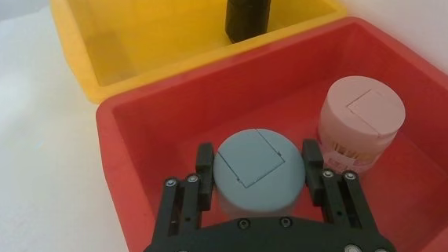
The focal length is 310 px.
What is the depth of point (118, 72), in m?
0.32
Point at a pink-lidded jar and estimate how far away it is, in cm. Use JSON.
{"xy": [362, 117], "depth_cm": 18.2}
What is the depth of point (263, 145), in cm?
16.7
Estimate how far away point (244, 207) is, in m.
0.15
